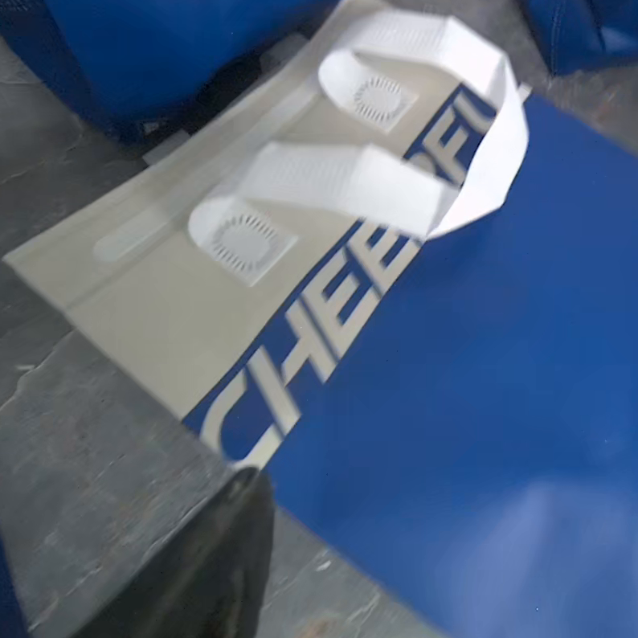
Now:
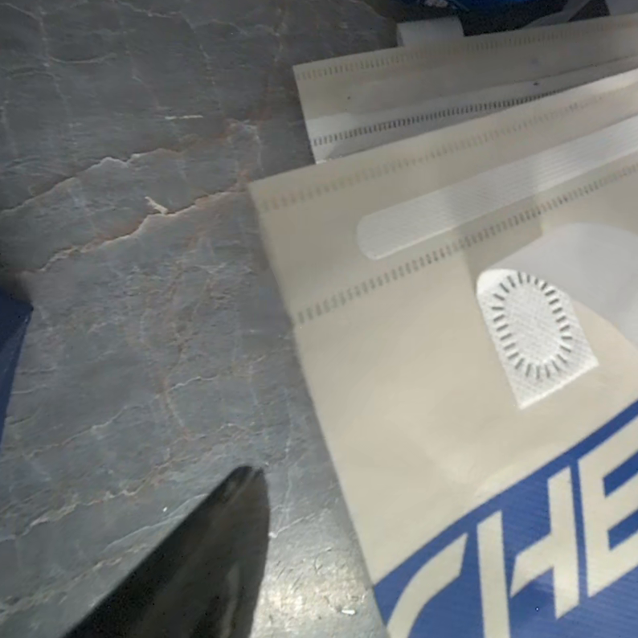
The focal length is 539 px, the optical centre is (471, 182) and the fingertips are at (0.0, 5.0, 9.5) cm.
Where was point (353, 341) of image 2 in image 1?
[116, 307]
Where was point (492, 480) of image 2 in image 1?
[248, 333]
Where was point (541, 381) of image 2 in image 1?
[261, 267]
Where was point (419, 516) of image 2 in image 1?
[203, 374]
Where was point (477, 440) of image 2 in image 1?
[228, 318]
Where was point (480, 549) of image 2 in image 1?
[254, 371]
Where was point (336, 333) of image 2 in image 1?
[101, 308]
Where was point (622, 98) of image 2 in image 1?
[268, 97]
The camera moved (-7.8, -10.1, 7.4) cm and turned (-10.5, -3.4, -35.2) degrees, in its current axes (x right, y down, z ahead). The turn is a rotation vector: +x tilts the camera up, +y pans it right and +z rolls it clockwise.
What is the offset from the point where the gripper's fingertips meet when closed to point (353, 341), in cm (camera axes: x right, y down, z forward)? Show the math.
In image 1: (116, 307)
Lens distortion: small
Without the rotation = (116, 307) rotated by (10.5, 3.4, 35.2) degrees = (177, -1)
Parallax in y = -1 − 341 = -342 px
Pixels from centre = -1 − 182 = -183 px
Depth = (focal length × move down − pixels from centre × move ahead) ÷ parallax = (539 × (-10.1) − (-183) × 7.4) ÷ (-342) = (-5443.9 − (-1354.2)) ÷ (-342) = -4089.7 ÷ (-342) = 12.0 cm
Right of the camera ≈ -2.6 cm
Down from the camera ≈ 3.3 cm
Offset = (right, down, depth) − fingertips = (-2.6, 3.3, 12.0) − (0.0, 5.0, 9.5) = (-2.6, -1.7, 2.5) cm
Between the fingers? no
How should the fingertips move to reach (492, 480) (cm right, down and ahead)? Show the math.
In image 1: (248, 333)
Lens distortion: small
Without the rotation = (248, 333) rotated by (10.5, 3.4, 35.2) degrees = (270, 95)
Parallax in y = 95 − 480 = -385 px
Pixels from centre = 95 − 182 = -87 px
Depth = (focal length × move down − pixels from centre × move ahead) ÷ parallax = (539 × (-10.1) − (-87) × 7.4) ÷ (-385) = (-5443.9 − (-643.8)) ÷ (-385) = -4800.1 ÷ (-385) = 12.5 cm
Right of the camera ≈ 0.5 cm
Down from the camera ≈ 6.5 cm
Offset = (right, down, depth) − fingertips = (0.5, 6.5, 12.5) − (0.0, 5.0, 9.5) = (0.5, 1.5, 3.0) cm
Between the fingers? no
